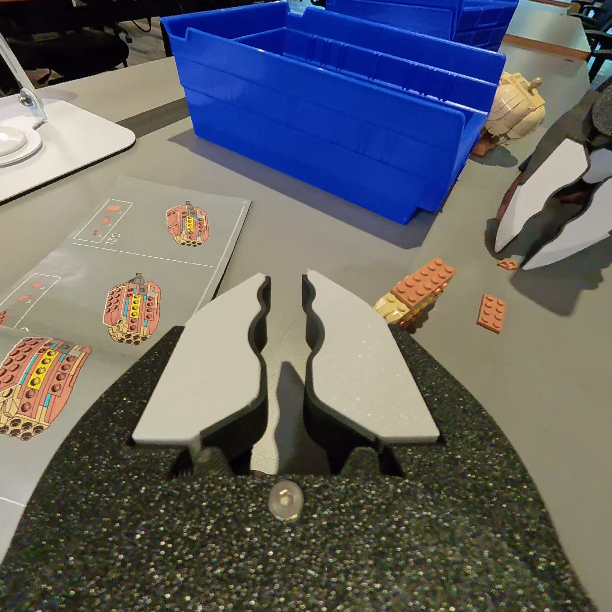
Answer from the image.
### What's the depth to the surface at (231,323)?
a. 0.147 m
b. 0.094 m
b

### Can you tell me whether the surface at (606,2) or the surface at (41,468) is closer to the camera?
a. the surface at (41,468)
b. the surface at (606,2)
a

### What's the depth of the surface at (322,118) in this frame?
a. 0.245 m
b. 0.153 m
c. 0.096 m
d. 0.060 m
a

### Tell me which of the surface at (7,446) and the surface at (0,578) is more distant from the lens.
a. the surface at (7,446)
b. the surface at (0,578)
a

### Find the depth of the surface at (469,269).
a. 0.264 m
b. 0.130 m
a

